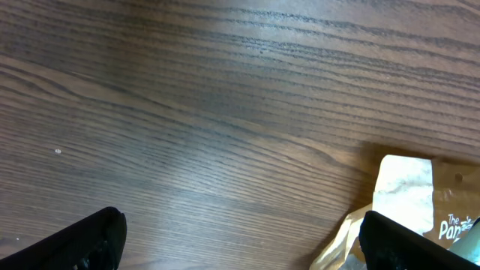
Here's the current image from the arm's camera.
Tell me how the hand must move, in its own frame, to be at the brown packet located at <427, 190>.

Right 0.141 m, then down 0.044 m, then forward 0.074 m.

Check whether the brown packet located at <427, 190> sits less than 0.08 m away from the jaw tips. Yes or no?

No.

